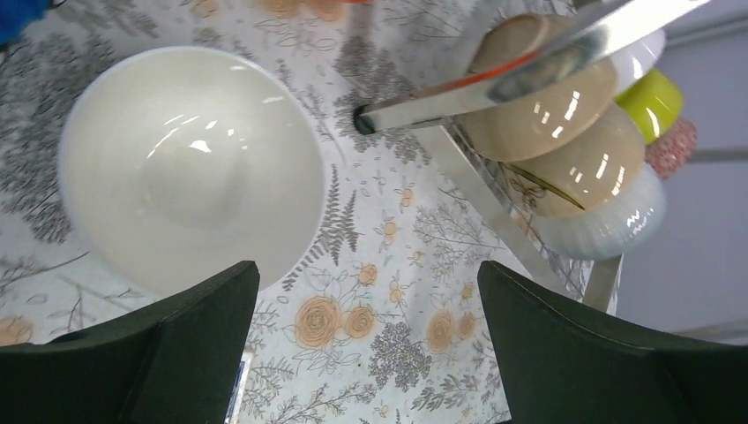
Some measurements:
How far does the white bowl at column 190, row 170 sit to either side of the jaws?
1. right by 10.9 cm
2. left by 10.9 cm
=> 2. left by 10.9 cm
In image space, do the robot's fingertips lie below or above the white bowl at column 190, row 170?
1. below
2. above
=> 1. below
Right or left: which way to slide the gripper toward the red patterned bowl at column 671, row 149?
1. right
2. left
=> 1. right
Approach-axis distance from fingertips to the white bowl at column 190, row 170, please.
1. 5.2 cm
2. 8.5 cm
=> 2. 8.5 cm
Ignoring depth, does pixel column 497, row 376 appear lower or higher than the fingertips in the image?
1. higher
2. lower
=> 2. lower
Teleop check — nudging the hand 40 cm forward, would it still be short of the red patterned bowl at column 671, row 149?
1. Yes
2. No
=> 2. No
